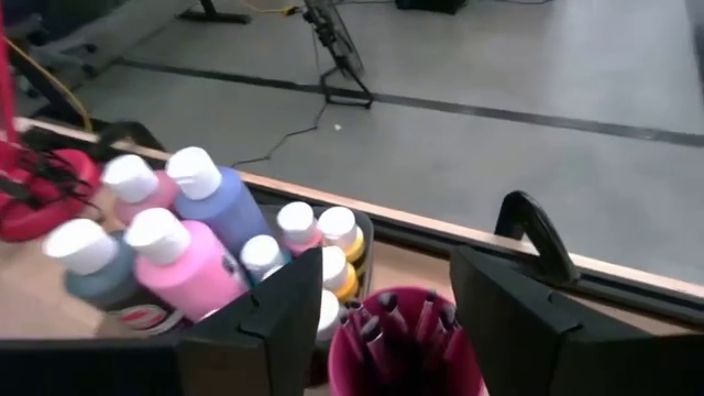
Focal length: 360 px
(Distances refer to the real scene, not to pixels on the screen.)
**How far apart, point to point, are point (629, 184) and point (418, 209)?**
2.7 ft

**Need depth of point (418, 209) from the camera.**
4.7 ft

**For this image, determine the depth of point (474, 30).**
7.5 ft

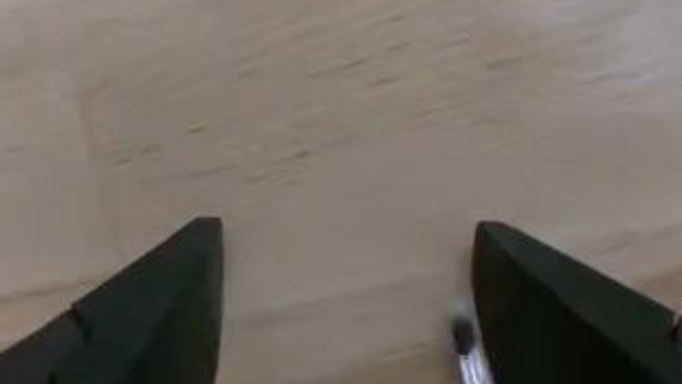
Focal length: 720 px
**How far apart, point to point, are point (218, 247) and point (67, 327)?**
0.1 ft

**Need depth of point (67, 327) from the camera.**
0.2 ft

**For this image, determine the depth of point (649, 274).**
0.4 ft

